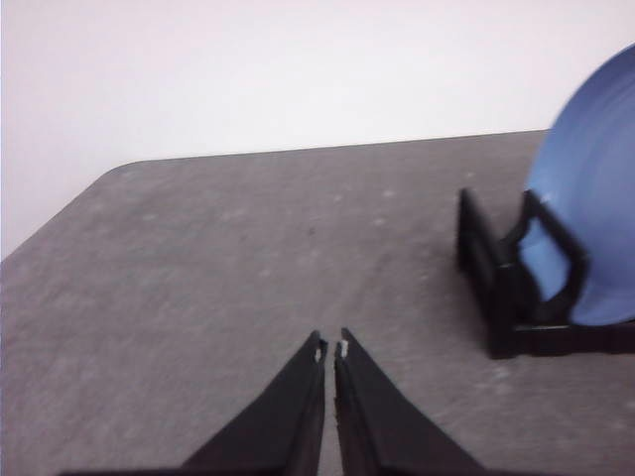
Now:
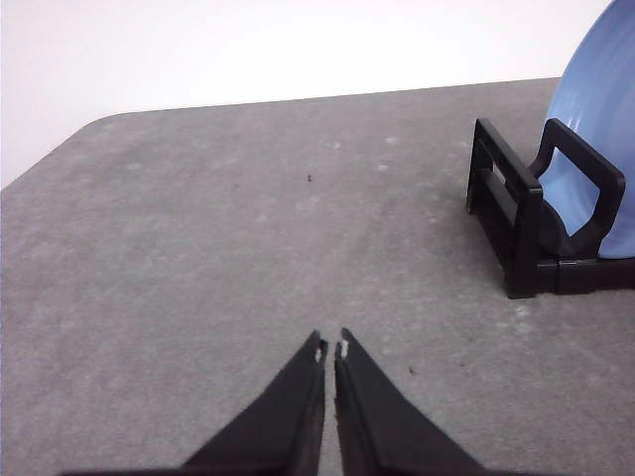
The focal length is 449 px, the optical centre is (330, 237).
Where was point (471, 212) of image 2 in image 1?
[460, 270]
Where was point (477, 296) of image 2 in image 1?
[461, 355]
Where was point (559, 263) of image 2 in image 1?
[534, 328]
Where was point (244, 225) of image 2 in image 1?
[250, 279]
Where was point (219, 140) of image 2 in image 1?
[229, 190]
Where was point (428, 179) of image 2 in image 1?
[421, 235]
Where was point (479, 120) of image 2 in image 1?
[464, 189]
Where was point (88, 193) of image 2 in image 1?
[107, 243]
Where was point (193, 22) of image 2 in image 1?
[208, 80]
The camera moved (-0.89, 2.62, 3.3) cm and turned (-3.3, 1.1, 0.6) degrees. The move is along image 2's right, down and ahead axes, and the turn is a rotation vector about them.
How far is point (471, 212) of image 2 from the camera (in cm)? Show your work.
Match in image 1: (460, 270)
Lens distortion: small
With the camera's turn undone = (460, 270) rotated by (3.3, -1.1, -0.6) degrees = (451, 243)
Parallax in y = 243 - 212 = 31 px
Pixels from centre = 243 - 237 = 6 px
Depth = (focal length * move down - pixels from centre * move ahead) / parallax = (449 * 2.62 - 6 * 3.3) / 31 = (1176.38 - 19.8) / 31 = 1156.58 / 31 = 37.3 cm
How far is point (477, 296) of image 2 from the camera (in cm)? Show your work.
Match in image 1: (461, 355)
Lens distortion: small
With the camera's turn undone = (461, 355) rotated by (3.3, -1.1, -0.6) degrees = (451, 326)
Parallax in y = 326 - 296 = 30 px
Pixels from centre = 326 - 237 = 89 px
Depth = (focal length * move down - pixels from centre * move ahead) / parallax = (449 * 2.62 - 89 * 3.3) / 30 = (1176.38 - 293.7) / 30 = 882.68 / 30 = 29.4 cm
